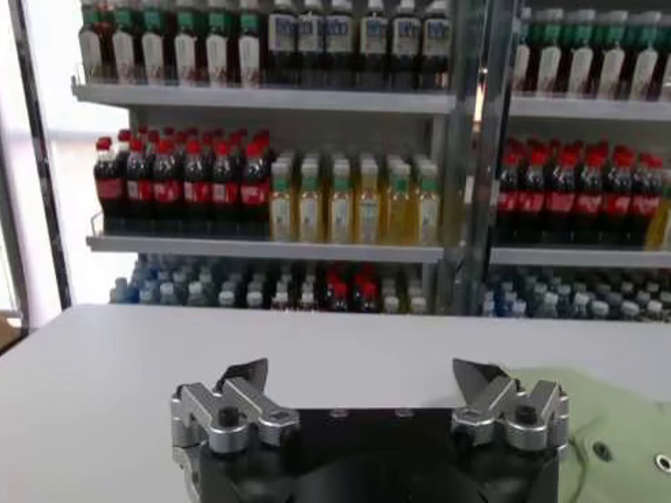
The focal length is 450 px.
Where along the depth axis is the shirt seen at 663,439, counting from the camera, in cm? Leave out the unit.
40.0
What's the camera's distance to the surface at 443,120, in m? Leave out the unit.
1.326
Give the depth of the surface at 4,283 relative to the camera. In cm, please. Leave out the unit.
190.6
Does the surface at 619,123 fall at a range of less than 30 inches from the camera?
no
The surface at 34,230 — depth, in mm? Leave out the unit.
1808
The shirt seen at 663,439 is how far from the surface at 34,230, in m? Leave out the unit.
2.087
